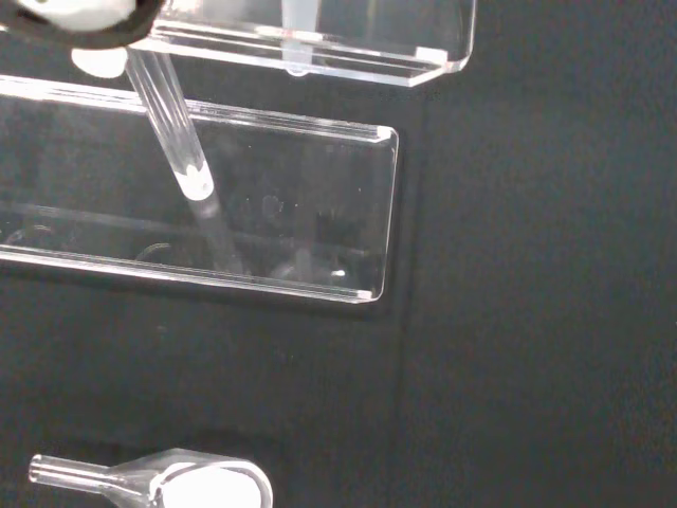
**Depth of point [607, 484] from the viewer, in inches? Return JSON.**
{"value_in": 12}

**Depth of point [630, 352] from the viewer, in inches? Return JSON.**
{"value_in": 12}

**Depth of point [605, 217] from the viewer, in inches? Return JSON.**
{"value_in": 13}

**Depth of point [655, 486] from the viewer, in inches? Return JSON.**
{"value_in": 12}

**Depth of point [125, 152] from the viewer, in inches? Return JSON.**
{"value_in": 13}

